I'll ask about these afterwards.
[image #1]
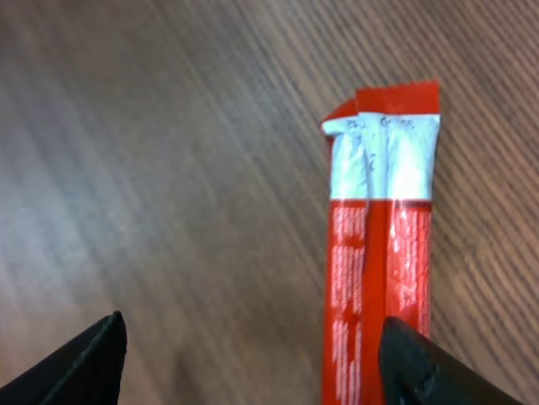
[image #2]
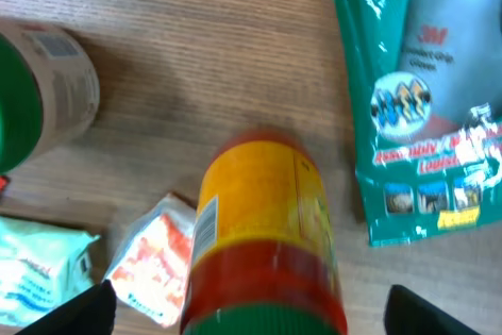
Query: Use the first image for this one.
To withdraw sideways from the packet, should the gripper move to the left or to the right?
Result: Left.
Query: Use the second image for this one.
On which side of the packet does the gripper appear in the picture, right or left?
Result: Right.
